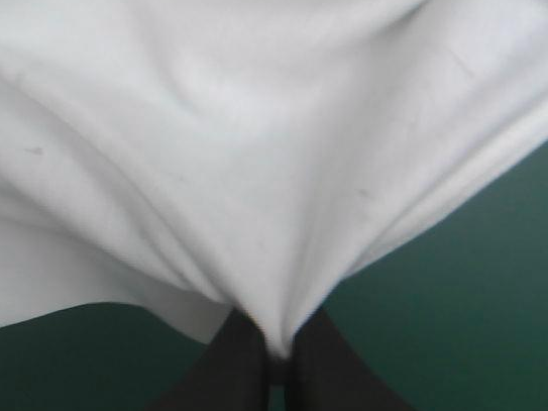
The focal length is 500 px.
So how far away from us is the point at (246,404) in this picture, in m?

0.074

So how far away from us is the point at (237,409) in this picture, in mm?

71

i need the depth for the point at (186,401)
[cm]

7.3

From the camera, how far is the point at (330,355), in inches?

3.4

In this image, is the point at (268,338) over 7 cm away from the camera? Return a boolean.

True

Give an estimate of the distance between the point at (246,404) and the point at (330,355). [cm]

1.9

